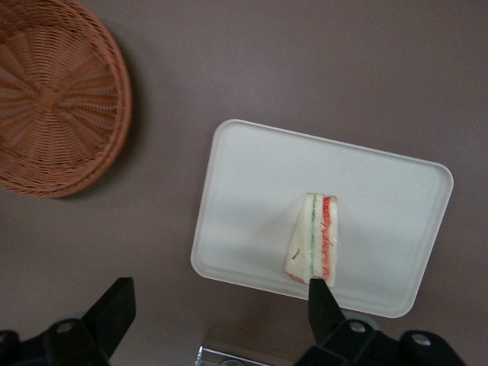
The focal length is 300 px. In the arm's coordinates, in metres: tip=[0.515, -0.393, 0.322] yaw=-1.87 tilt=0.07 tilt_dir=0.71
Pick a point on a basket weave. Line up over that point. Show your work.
Basket weave: at (66, 98)
Where the gripper would land: (248, 193)
Error right in the image ≈ -0.279 m
Error up in the image ≈ 0.151 m
Image right, in the arm's axes = (cos(yaw), sin(yaw)) = (cos(-1.87), sin(-1.87)) = (-0.295, -0.956)
Image up, in the arm's axes = (-sin(yaw), cos(yaw)) = (0.956, -0.295)
Move = error right * image right + error up * image up = -0.279 * (-0.295, -0.956) + 0.151 * (0.956, -0.295) = (0.227, 0.222) m
Goal = tip + move = (0.515, -0.393) + (0.227, 0.222) = (0.742, -0.171) m
Length of the move = sqrt(0.227^2 + 0.222^2) = 0.318 m
Lined up before the move (within 0.02 m)? 0.318 >= 0.02, so no
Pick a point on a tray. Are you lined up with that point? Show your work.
Tray: at (393, 196)
Where the gripper would land: (248, 193)
Error right in the image ≈ 0.231 m
Error up in the image ≈ -0.005 m
Image right, in the arm's axes = (cos(yaw), sin(yaw)) = (cos(-1.87), sin(-1.87)) = (-0.295, -0.956)
Image up, in the arm's axes = (-sin(yaw), cos(yaw)) = (0.956, -0.295)
Move = error right * image right + error up * image up = 0.231 * (-0.295, -0.956) + (-0.005) * (0.956, -0.295) = (-0.073, -0.219) m
Goal = tip + move = (0.515, -0.393) + (-0.073, -0.219) = (0.442, -0.612) m
Length of the move = sqrt((-0.073)^2 + (-0.219)^2) = 0.231 m
Lined up (within 0.02 m)? 0.231 >= 0.02, so no
